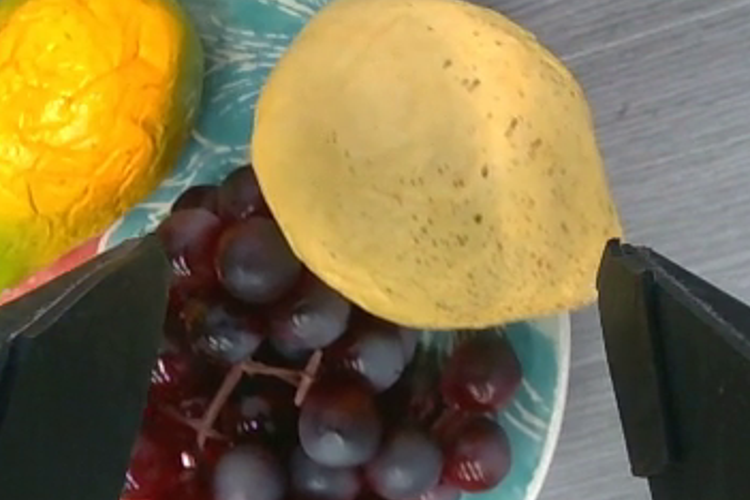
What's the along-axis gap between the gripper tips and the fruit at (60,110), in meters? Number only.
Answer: 0.055
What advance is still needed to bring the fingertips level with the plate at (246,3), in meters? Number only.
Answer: 0.110
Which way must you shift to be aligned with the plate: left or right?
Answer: left
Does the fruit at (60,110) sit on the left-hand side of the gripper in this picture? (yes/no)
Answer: yes
